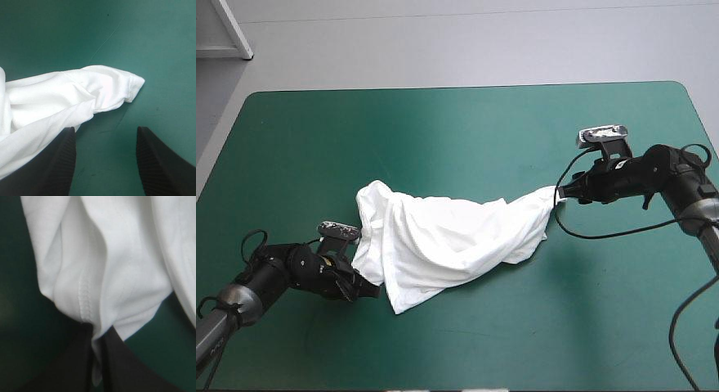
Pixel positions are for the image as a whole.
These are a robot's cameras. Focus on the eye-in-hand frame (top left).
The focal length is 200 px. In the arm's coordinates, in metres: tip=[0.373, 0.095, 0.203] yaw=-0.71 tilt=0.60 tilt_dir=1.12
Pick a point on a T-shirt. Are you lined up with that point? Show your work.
T-shirt: at (94, 87)
Spot straight below the gripper: (119, 137)
Gap right in the picture: about -0.025 m
Gap up in the picture: about 0.054 m
Picture right, in the arm's axes = (cos(yaw), sin(yaw)) = (cos(-0.71), sin(-0.71)) = (0.758, -0.652)
Picture up, in the arm's axes = (-sin(yaw), cos(yaw)) = (0.652, 0.758)
Move = gap right * picture right + gap up * picture up = -0.025 * (0.758, -0.652) + 0.054 * (0.652, 0.758) = (0.016, 0.057) m
Target = tip + move = (0.373, 0.095) + (0.016, 0.057) = (0.389, 0.152) m
Length of the move = sqrt(0.016^2 + 0.057^2) = 0.059 m
Lined up (within 0.02 m)? 0.059 >= 0.02, so no
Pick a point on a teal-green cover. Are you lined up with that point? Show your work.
Teal-green cover: at (175, 49)
Spot straight below the gripper: (119, 137)
Gap right in the picture: about 0.069 m
Gap up in the picture: about 0.108 m
Picture right, in the arm's axes = (cos(yaw), sin(yaw)) = (cos(-0.71), sin(-0.71)) = (0.758, -0.652)
Picture up, in the arm's axes = (-sin(yaw), cos(yaw)) = (0.652, 0.758)
Move = gap right * picture right + gap up * picture up = 0.069 * (0.758, -0.652) + 0.108 * (0.652, 0.758) = (0.123, 0.037) m
Target = tip + move = (0.373, 0.095) + (0.123, 0.037) = (0.496, 0.132) m
Length of the move = sqrt(0.123^2 + 0.037^2) = 0.128 m
Lined up (within 0.02 m)? 0.128 >= 0.02, so no
